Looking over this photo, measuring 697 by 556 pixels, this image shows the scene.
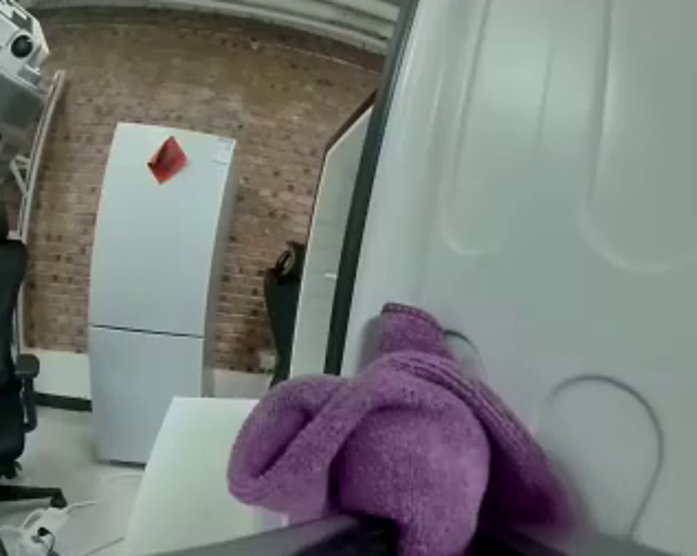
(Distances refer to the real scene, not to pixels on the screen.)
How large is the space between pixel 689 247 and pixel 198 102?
2.279 m

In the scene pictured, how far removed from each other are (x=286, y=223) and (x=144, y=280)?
2.872ft

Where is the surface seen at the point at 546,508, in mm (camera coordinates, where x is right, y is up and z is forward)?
(58, -70, 73)

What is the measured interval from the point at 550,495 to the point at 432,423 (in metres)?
0.046

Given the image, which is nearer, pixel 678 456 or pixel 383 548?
pixel 678 456

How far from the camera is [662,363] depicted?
53mm

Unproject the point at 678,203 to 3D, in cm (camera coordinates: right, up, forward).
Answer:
(7.5, 2.3, 5.6)

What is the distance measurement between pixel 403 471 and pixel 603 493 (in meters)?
0.056

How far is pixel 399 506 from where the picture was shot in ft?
0.247

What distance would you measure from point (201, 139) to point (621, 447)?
1548mm

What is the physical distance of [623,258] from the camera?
0.220ft

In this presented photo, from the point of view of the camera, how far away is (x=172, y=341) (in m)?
1.337

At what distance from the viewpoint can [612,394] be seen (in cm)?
6.2

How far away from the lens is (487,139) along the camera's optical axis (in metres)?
0.114

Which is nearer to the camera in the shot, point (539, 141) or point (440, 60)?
point (539, 141)

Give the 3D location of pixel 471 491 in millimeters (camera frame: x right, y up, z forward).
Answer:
(32, -59, 75)

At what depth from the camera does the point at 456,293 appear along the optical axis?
11.7 centimetres

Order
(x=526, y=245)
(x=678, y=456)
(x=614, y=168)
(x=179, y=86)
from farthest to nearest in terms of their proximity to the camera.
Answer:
(x=179, y=86) > (x=526, y=245) > (x=614, y=168) > (x=678, y=456)

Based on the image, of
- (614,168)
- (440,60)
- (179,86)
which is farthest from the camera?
(179,86)

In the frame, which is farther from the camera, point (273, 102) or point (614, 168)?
point (273, 102)

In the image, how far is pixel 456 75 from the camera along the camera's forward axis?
0.132 m

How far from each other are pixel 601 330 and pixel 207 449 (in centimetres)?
51.7

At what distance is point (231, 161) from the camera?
4.549 ft
